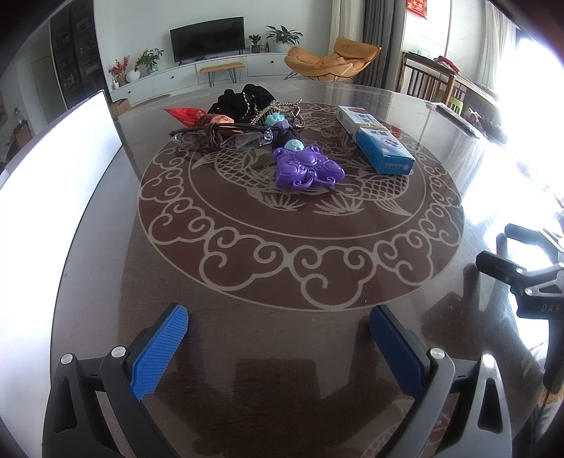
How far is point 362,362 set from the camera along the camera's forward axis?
0.293 feet

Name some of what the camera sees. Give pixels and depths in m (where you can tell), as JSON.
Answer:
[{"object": "bright white panel", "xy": [53, 169]}, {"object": "dark round table", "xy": [282, 268], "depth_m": 0.121}, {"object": "purple plastic toy", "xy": [306, 168], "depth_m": 0.149}, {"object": "red packet", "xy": [184, 115], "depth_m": 0.209}]

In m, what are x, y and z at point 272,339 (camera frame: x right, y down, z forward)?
(-0.002, 0.046, 0.098)

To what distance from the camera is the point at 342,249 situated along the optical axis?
128 millimetres

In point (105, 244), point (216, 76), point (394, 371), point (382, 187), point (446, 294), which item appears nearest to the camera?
point (394, 371)

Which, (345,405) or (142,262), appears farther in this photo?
(142,262)

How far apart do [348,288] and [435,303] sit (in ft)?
0.198

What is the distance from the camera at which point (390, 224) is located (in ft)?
0.459

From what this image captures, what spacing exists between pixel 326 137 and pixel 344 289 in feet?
0.566

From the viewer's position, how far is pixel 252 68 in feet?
6.038

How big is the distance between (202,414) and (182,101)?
455 mm

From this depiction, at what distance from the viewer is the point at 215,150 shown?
0.637 feet

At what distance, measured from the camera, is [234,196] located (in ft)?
0.507

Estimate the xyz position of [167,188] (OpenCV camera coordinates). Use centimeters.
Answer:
(-9.3, -4.8, 16.3)

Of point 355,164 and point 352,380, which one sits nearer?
point 352,380

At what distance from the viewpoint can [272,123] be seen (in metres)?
0.193

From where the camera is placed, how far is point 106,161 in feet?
0.633

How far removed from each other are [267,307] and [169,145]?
0.215 metres
